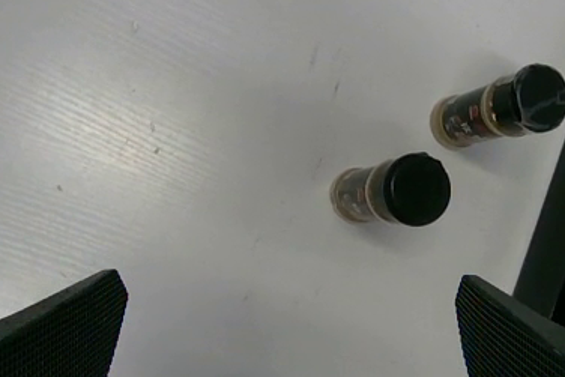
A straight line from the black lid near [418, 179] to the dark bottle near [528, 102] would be 83 millimeters long.
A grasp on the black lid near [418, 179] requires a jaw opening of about 38 millimeters.
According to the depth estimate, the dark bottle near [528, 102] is 339 millimeters from the camera.
